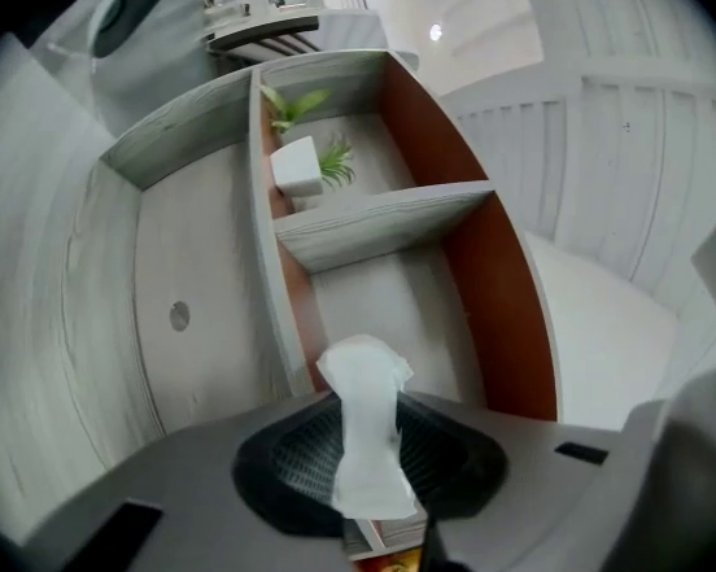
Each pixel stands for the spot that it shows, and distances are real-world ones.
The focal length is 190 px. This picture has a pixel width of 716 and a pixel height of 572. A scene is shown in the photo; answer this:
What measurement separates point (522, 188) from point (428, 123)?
6.300 feet

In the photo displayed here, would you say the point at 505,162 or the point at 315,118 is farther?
the point at 505,162

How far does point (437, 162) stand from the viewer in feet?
0.74

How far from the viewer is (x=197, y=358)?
23.5 cm

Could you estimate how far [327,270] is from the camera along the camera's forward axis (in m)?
0.27

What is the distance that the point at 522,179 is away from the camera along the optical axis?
1.33 meters

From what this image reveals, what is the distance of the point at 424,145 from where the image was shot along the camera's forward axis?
0.24m

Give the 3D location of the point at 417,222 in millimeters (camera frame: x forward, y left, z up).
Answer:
(194, -61, 66)

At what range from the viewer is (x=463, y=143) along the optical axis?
17.2cm

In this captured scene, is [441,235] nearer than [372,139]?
Yes

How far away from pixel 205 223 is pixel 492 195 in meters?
0.40

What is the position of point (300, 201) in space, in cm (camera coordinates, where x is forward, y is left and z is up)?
(28.7, 8.9, 13.1)

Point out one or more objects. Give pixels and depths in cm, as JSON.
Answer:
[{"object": "potted plant", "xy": [297, 164], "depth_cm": 17.6}, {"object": "shelf", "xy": [384, 213], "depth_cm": 15.8}]

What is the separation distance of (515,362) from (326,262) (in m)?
0.26

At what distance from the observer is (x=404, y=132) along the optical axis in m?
0.28

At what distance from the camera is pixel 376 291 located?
0.27 meters

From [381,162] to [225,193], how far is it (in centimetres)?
27.2

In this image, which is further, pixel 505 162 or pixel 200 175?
pixel 505 162
